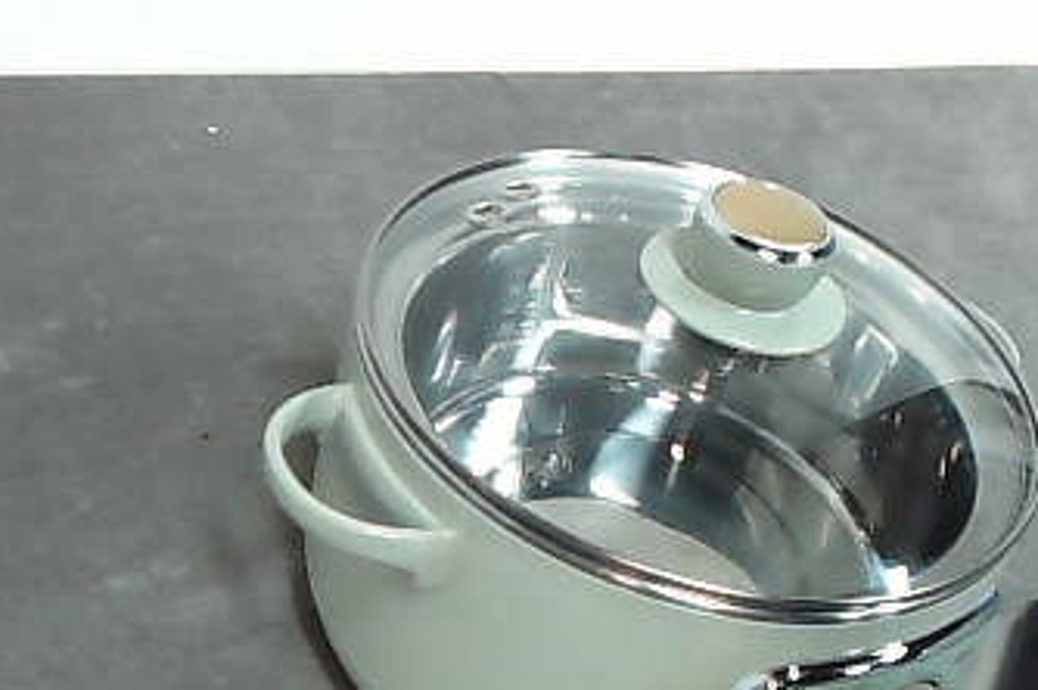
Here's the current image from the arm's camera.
Moving sideways at a steady speed, the lid would exit the picture slowest by heading which way, right or left?

Left

Gust hitting the lid on its outward-facing side: would it move right or left in the photo?

Left

